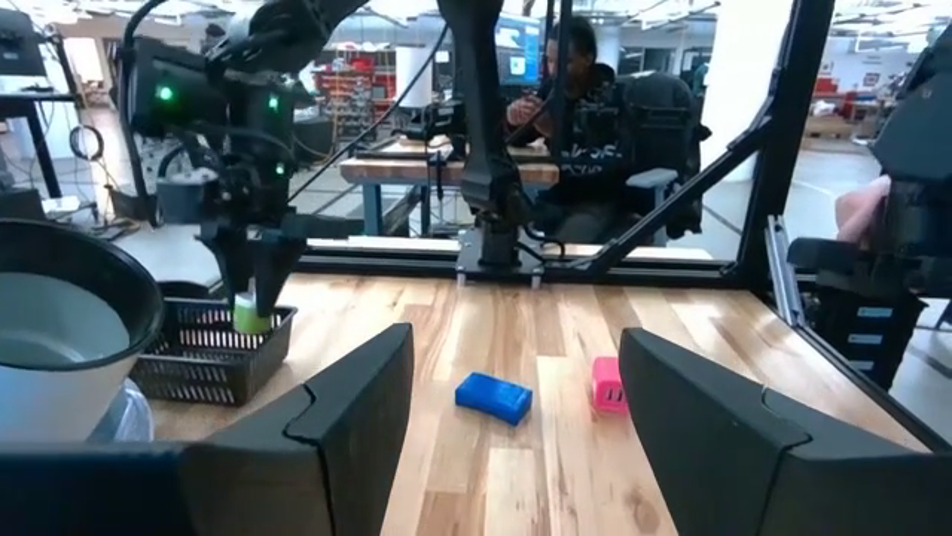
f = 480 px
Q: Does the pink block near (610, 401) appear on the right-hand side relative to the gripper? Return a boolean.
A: True
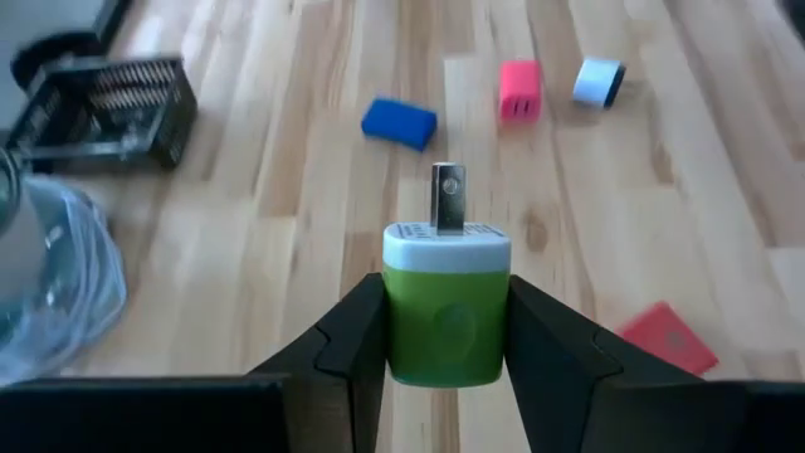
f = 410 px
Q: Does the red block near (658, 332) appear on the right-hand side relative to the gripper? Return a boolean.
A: True
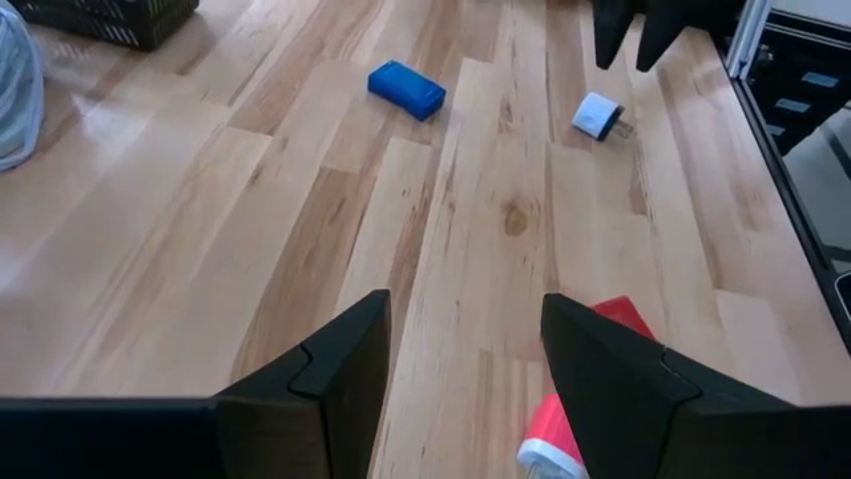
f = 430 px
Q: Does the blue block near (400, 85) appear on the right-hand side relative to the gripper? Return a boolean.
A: False
